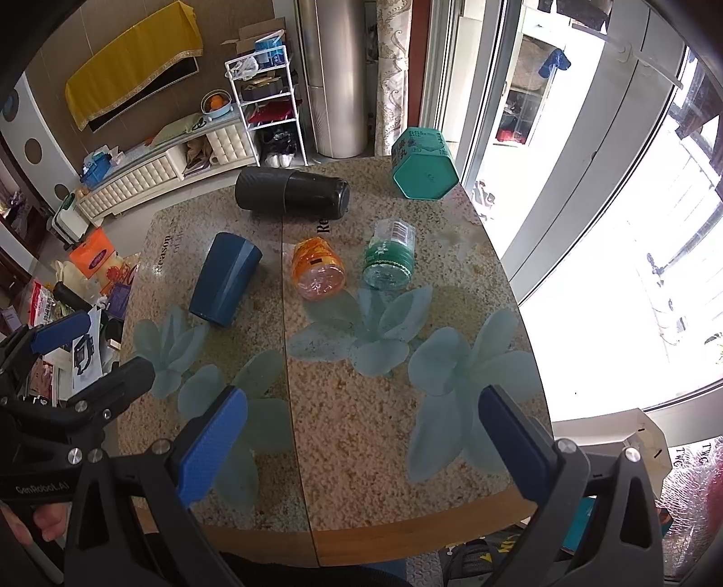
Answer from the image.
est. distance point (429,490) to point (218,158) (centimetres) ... 206.2
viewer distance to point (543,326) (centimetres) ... 75.3
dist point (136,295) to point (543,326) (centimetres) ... 106.5
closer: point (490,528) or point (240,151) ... point (490,528)
